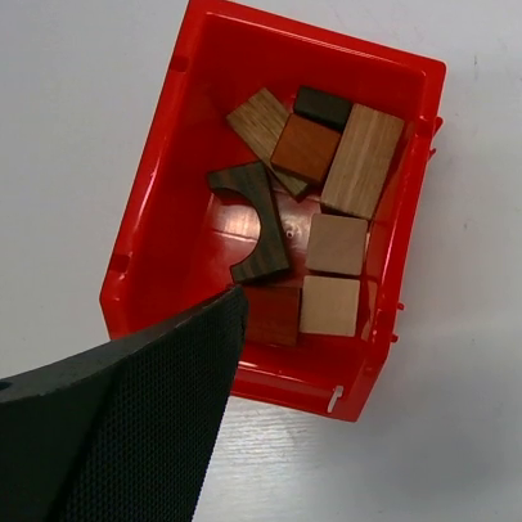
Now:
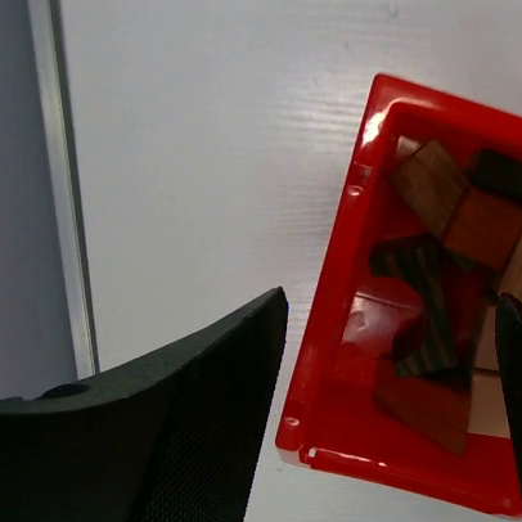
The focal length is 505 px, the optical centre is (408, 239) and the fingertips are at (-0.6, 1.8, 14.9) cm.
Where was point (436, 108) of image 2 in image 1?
[243, 22]
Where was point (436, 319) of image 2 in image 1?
[268, 227]
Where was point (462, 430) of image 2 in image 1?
[294, 326]
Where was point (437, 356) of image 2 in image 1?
[270, 260]
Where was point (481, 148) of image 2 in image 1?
[298, 86]
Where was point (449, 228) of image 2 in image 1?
[275, 149]
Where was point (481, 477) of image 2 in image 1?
[315, 367]
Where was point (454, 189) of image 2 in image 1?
[280, 123]
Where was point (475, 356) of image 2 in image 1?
[305, 258]
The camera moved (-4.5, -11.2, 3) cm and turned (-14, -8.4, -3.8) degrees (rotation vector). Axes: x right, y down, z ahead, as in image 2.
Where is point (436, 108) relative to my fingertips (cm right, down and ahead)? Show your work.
Match in image 1: (243, 22)
Lens distortion: small
Corrected for the turn = (243, 22) rotated by (14, 8.4, 3.8) degrees = (324, -143)
Shift in y = -143 - 108 = -251 px
Pixels from centre = -143 - 239 = -382 px
Depth = (focal length * move down - pixels from centre * move ahead) / shift = (505 * (-11.2) - (-382) * 3) / (-251) = (-5656 - (-1146)) / (-251) = -4510 / (-251) = 18.0 cm
Right of the camera = (x - centre x) * depth / focal length = (436 - 408) * 18.0 / 505 = 1.0 cm
Down from the camera = (y - centre y) * depth / focal length = (108 - 239) * 18.0 / 505 = -4.7 cm
From the fingertips = (right, down, depth) - fingertips = (1.0, -4.7, 18.0) - (-0.6, 1.8, 14.9) = (1.6, -6.5, 3.1) cm
Between the fingers? no
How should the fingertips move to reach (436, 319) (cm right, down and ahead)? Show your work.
Match in image 1: (268, 227)
Lens distortion: small
Corrected for the turn = (268, 227) rotated by (14, 8.4, 3.8) degrees = (347, 95)
Shift in y = 95 - 319 = -224 px
Pixels from centre = 95 - 239 = -144 px
Depth = (focal length * move down - pixels from centre * move ahead) / shift = (505 * (-11.2) - (-144) * 3) / (-224) = (-5656 - (-432)) / (-224) = -5224 / (-224) = 23.3 cm
Right of the camera = (x - centre x) * depth / focal length = (436 - 408) * 23.3 / 505 = 1.3 cm
Down from the camera = (y - centre y) * depth / focal length = (319 - 239) * 23.3 / 505 = 3.7 cm
From the fingertips = (right, down, depth) - fingertips = (1.3, 3.7, 23.3) - (-0.6, 1.8, 14.9) = (1.9, 1.9, 8.4) cm
Between the fingers? no
